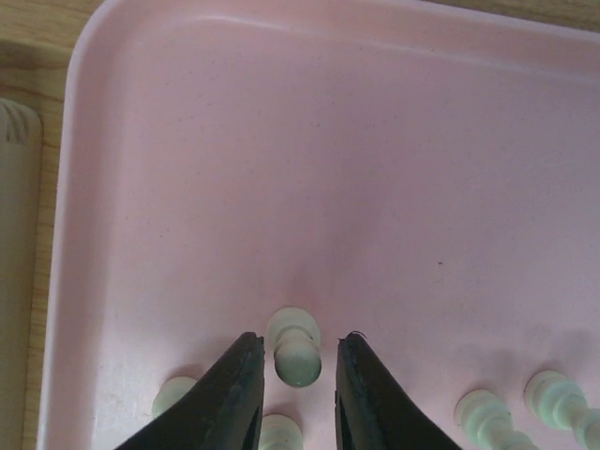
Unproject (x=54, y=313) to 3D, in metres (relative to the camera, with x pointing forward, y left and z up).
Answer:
(0.095, 0.064, -0.023)

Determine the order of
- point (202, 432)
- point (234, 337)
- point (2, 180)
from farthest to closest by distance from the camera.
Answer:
point (234, 337)
point (2, 180)
point (202, 432)

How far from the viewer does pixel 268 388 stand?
11.3 cm

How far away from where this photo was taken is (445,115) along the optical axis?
108mm

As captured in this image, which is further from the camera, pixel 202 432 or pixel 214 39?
pixel 214 39

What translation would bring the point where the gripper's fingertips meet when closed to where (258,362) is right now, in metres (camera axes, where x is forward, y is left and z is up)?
(-0.009, 0.011, 0.001)

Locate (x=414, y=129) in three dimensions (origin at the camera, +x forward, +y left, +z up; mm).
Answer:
(108, -34, 28)

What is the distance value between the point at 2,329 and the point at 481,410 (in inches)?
5.48

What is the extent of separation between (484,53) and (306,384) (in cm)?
10.3

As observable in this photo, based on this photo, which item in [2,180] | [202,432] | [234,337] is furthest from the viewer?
[234,337]

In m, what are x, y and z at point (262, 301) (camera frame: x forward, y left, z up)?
(0.110, 0.012, -0.023)

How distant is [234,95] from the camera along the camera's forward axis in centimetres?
10.4

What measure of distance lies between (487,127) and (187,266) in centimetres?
9.8

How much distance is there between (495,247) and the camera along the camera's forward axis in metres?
0.11

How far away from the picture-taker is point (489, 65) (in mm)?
106

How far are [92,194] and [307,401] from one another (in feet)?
0.29

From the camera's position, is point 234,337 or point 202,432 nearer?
point 202,432

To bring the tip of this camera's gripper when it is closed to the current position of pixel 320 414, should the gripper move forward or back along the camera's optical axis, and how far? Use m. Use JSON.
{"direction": "forward", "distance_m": 0.020}

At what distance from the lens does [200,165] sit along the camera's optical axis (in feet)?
0.34

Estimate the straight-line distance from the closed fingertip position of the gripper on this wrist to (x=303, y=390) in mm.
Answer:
26

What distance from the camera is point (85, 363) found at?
0.11 meters

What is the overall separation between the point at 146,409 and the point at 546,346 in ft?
0.42

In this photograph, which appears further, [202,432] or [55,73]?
[55,73]

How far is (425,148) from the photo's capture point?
0.357 ft

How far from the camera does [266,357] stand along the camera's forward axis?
0.367ft

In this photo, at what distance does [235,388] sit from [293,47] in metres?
0.09

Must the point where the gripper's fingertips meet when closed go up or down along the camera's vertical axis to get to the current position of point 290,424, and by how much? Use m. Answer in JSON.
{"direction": "down", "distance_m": 0.027}
